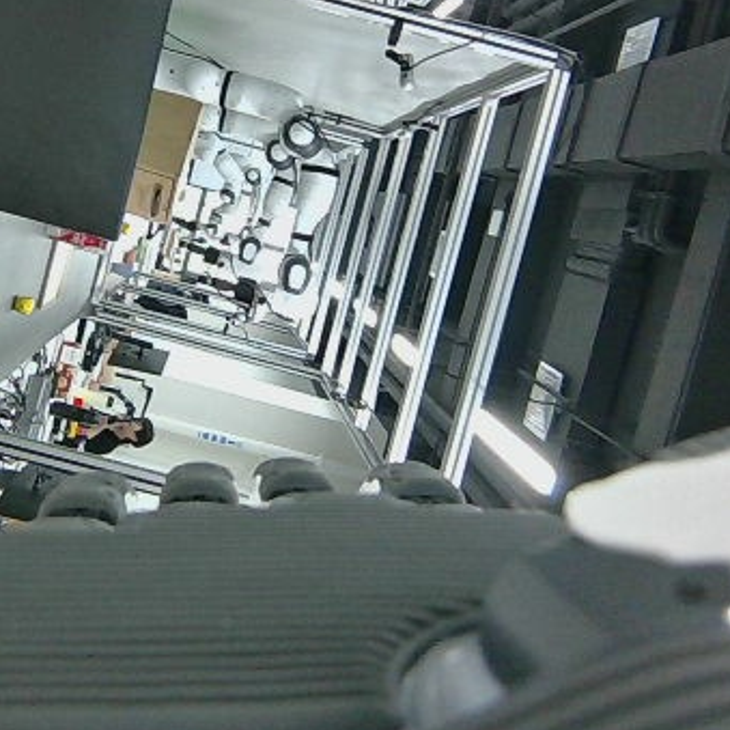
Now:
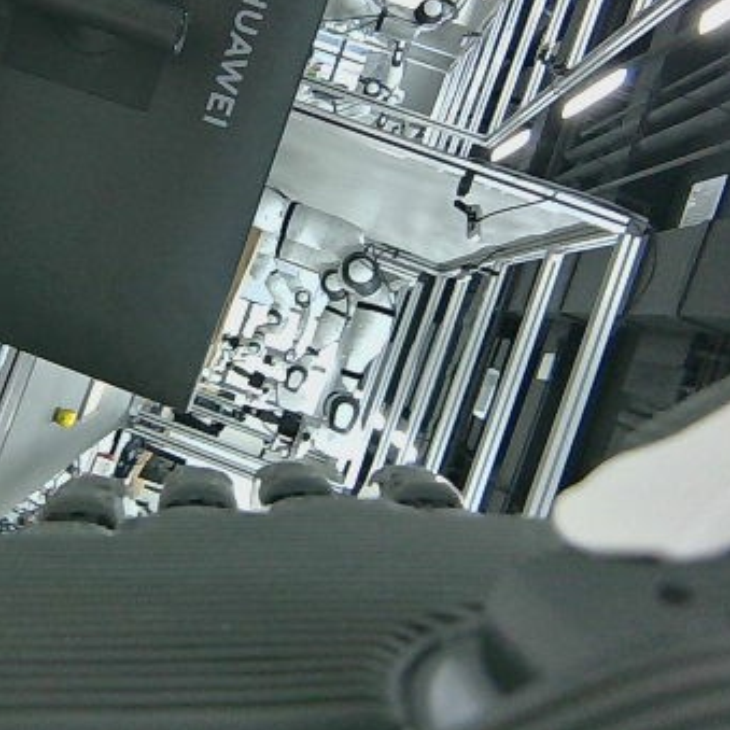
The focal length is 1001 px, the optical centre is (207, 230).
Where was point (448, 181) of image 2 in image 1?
[379, 33]
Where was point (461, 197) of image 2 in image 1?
[392, 46]
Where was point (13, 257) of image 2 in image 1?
out of view
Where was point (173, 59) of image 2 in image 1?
out of view
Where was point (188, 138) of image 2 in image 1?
out of view
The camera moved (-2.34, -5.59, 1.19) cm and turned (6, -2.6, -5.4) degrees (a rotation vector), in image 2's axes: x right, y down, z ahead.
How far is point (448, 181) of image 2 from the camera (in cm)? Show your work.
Match in image 1: (379, 33)
Lens distortion: small
Corrected for the turn = (379, 33) rotated by (-6, 2.6, 5.4) degrees = (436, 158)
Disparity in y = 158 − 181 = -23 px
Pixels from centre = 158 − 230 = -72 px
Depth = (focal length × move down − pixels from centre × move ahead) ÷ disparity = (1001 × (-5.59) − (-72) × 1.19) ÷ (-23) = (-5595.59 − (-85.68)) ÷ (-23) = -5509.91 ÷ (-23) = 239.6 cm
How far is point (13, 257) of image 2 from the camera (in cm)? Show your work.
Match in image 1: out of view, so can't triangulate
Depth ≈ 76.5 cm
